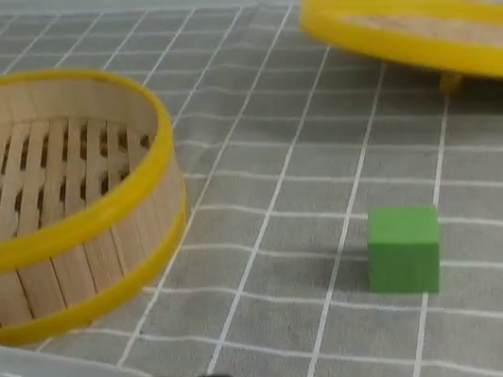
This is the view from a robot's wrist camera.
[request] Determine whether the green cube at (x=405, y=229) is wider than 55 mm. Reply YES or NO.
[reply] NO
